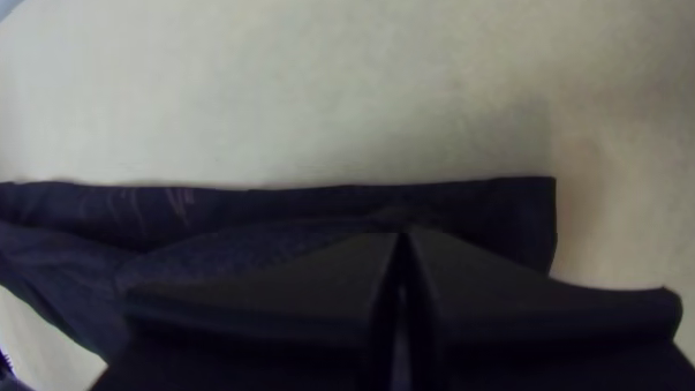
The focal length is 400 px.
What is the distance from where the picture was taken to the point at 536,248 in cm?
12.9

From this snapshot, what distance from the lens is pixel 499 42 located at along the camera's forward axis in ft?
0.480

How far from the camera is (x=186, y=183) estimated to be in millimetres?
220

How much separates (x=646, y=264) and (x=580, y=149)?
6.2 centimetres

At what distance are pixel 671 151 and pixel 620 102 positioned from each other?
0.107ft

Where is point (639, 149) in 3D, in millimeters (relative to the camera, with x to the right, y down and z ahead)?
(119, -15, 131)

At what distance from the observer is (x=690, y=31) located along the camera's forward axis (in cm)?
11.1

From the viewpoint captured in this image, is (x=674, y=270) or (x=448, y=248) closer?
(x=448, y=248)

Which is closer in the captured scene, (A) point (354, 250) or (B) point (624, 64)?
(A) point (354, 250)

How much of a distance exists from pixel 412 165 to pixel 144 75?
0.182 m

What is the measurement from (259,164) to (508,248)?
12.5 centimetres

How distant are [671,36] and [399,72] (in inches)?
4.91

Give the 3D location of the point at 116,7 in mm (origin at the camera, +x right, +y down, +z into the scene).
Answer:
(-179, -128, 236)

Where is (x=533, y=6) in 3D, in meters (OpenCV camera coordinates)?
(0.077, -0.078, 0.138)

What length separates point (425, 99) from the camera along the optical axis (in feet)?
0.532

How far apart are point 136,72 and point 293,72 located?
127 mm

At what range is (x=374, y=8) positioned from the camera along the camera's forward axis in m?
0.165

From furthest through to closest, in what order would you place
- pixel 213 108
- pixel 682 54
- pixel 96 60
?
1. pixel 96 60
2. pixel 213 108
3. pixel 682 54

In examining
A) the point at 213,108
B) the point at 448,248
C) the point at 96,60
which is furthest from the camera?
the point at 96,60

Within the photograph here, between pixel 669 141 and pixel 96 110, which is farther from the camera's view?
pixel 96 110

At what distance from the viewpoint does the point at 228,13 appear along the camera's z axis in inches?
7.68

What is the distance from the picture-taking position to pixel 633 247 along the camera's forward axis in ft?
0.450

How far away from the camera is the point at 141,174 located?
0.777ft
